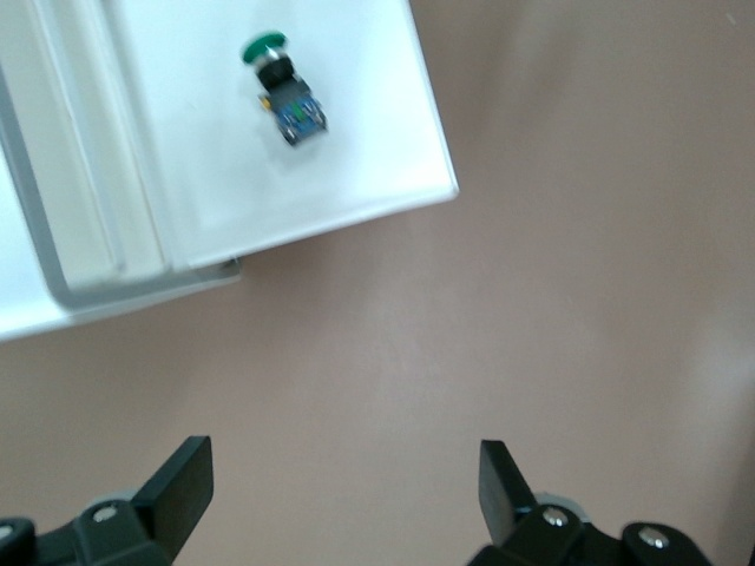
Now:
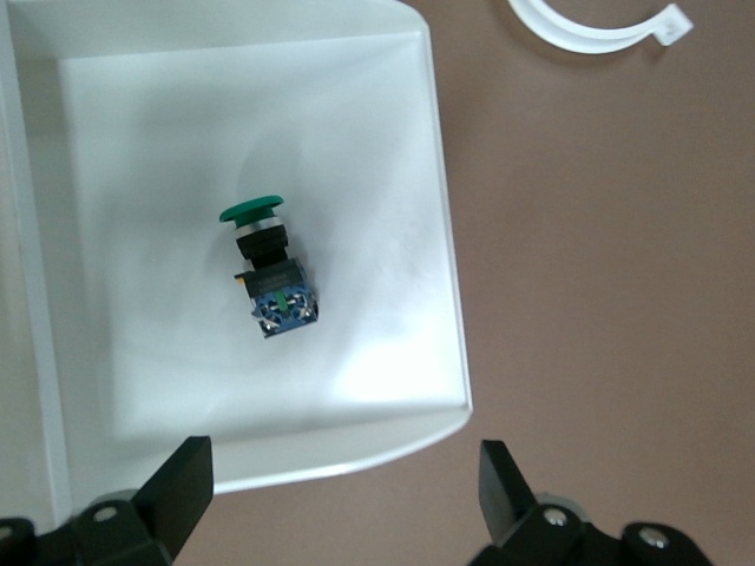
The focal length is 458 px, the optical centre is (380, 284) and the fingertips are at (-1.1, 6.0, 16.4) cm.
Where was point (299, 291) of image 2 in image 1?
[309, 101]
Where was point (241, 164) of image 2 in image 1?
[250, 17]
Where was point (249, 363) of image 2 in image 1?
[281, 173]
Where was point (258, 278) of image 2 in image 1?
[276, 93]
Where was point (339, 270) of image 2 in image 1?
[339, 97]
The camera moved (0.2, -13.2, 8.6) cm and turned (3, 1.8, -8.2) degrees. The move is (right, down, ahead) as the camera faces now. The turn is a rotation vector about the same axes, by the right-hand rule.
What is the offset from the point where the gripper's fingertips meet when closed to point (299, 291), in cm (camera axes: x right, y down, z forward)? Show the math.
In image 1: (309, 101)
Lens distortion: small
Corrected for the turn = (309, 101) rotated by (-3, -1.8, 8.2) degrees = (321, 118)
Parallax in y = 118 − 291 = -173 px
Pixels from centre = 118 − 284 = -166 px
Depth = (focal length × move down − pixels from centre × move ahead) / parallax = (458 × (-13.2) − (-166) × 8.6) / (-173) = (-6045.6 − (-1427.6)) / (-173) = -4618 / (-173) = 26.7 cm
Right of the camera = (x − centre x) × depth / focal length = (299 − 380) × 26.7 / 458 = -4.7 cm
Down from the camera = (y − centre y) × depth / focal length = (291 − 284) × 26.7 / 458 = 0.4 cm
From the fingertips = (right, down, depth) − fingertips = (-4.7, 0.4, 26.7) − (-1.1, 6.0, 16.4) = (-3.6, -5.6, 10.3) cm
Is that point where the fingertips would close? no
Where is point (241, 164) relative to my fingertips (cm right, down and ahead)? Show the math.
In image 1: (250, 17)
Lens distortion: small
Corrected for the turn = (250, 17) rotated by (-3, -1.8, 8.2) degrees = (275, 30)
Parallax in y = 30 − 164 = -134 px
Pixels from centre = 30 − 284 = -254 px
Depth = (focal length × move down − pixels from centre × move ahead) / parallax = (458 × (-13.2) − (-254) × 8.6) / (-134) = (-6045.6 − (-2184.4)) / (-134) = -3861.2 / (-134) = 28.8 cm
Right of the camera = (x − centre x) × depth / focal length = (241 − 380) × 28.8 / 458 = -8.7 cm
Down from the camera = (y − centre y) × depth / focal length = (164 − 284) × 28.8 / 458 = -7.5 cm
From the fingertips = (right, down, depth) − fingertips = (-8.7, -7.5, 28.8) − (-1.1, 6.0, 16.4) = (-7.6, -13.5, 12.4) cm
Is that point where the fingertips would close? no
